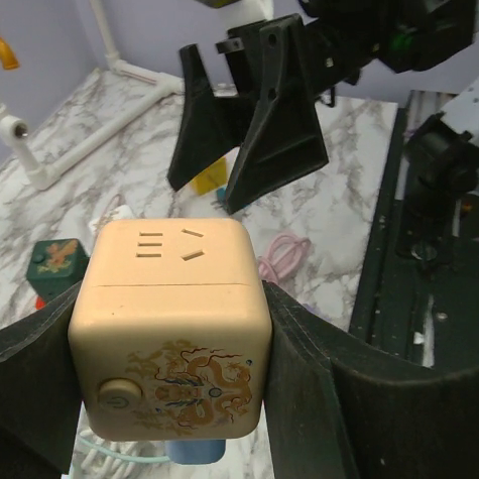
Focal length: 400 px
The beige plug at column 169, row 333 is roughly 53 millimetres across.
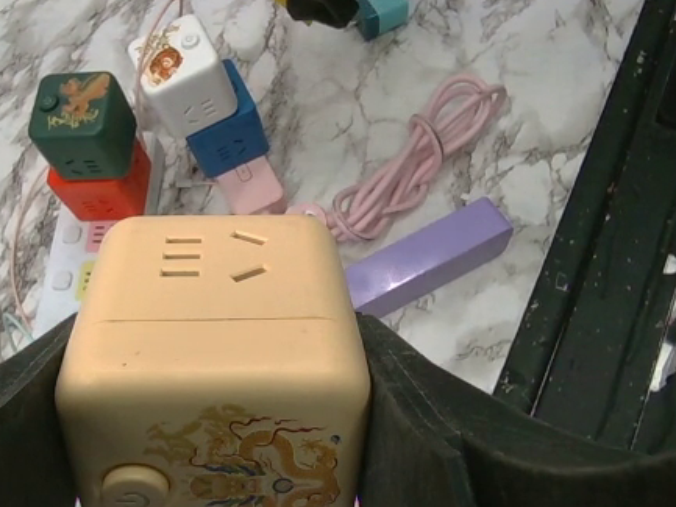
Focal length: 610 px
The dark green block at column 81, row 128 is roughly 73 millimetres across.
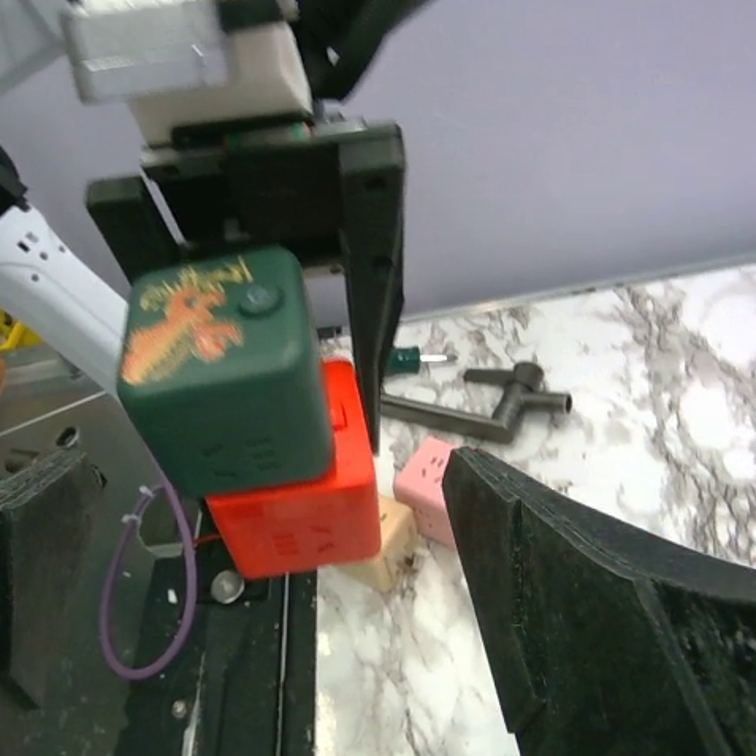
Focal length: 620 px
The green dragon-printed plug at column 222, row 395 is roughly 56 millimetres across.
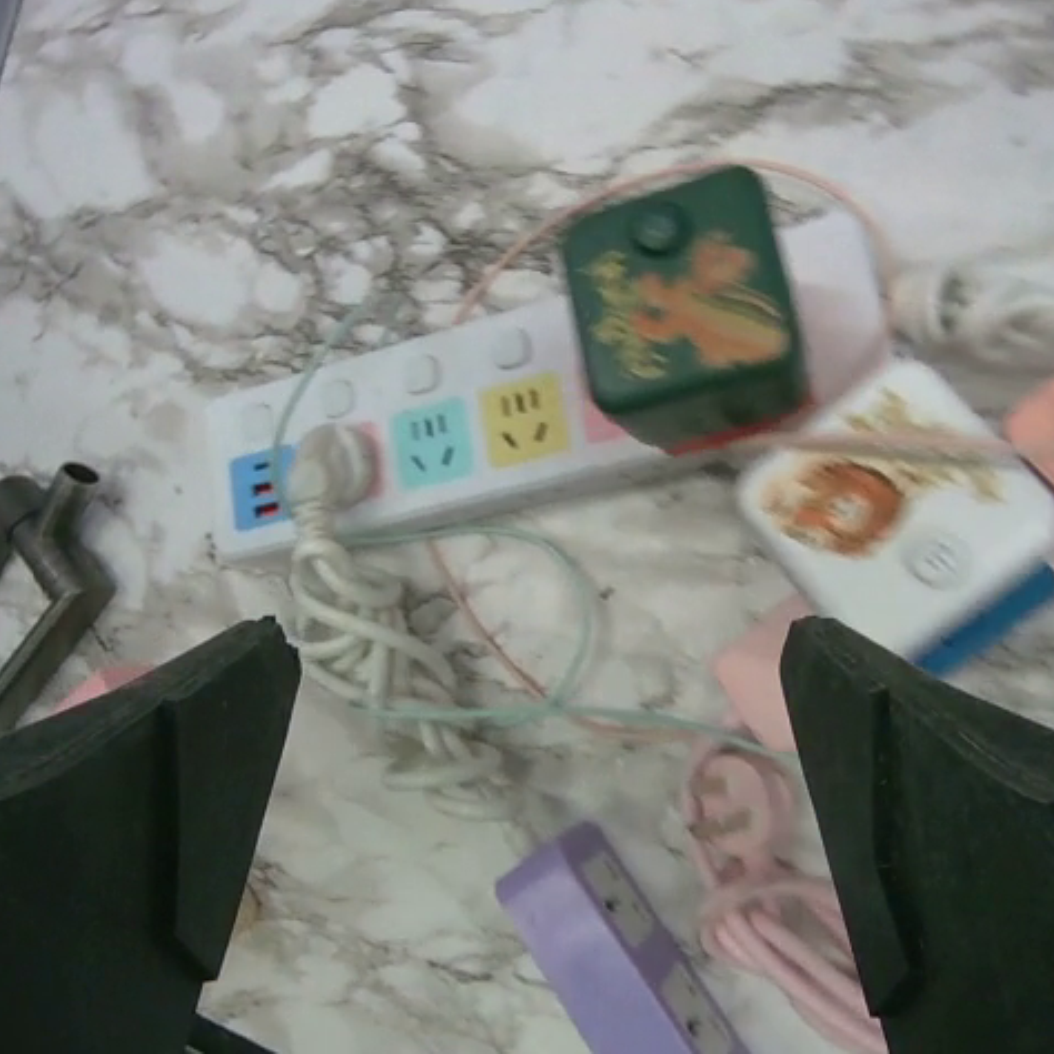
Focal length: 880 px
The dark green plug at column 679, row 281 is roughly 54 millimetres across.
